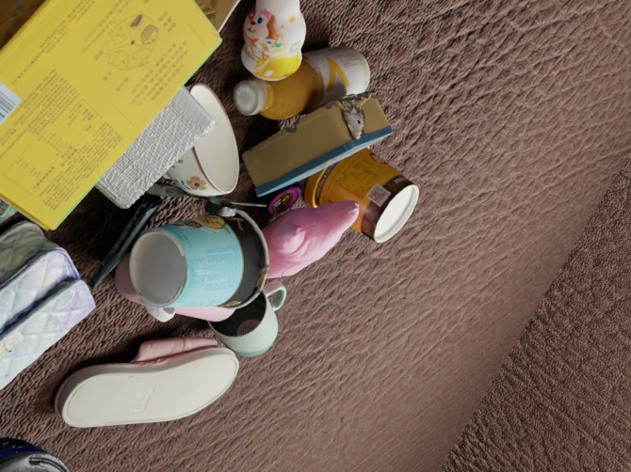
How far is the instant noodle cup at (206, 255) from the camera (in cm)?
89.6
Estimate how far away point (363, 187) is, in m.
1.121
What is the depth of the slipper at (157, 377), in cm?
109.7
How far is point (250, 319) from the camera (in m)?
1.124
